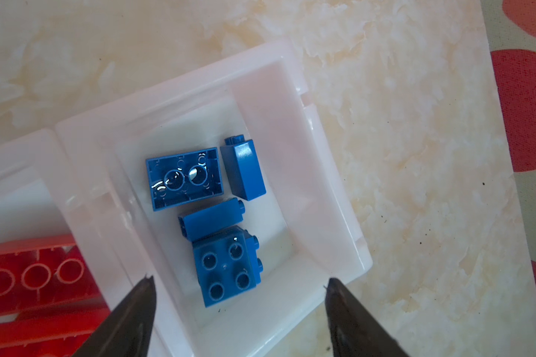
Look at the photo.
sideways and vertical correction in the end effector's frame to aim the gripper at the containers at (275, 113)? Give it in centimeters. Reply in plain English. The alignment correction needed for the containers at (275, 113) in the gripper's own frame is 2.4 cm to the right and 3.4 cm up.
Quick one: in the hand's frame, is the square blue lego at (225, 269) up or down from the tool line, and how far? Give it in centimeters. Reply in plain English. In the gripper's frame, the vertical correction needed to align with the square blue lego at (225, 269) is 4.0 cm down.
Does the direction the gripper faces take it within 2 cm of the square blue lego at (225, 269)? no
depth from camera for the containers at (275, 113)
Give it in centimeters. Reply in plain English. The depth of the containers at (275, 113) is 16.0 cm.
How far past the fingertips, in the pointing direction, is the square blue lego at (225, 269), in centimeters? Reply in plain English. The forward distance from the fingertips along the gripper's pointing direction to the square blue lego at (225, 269) is 4.2 cm.
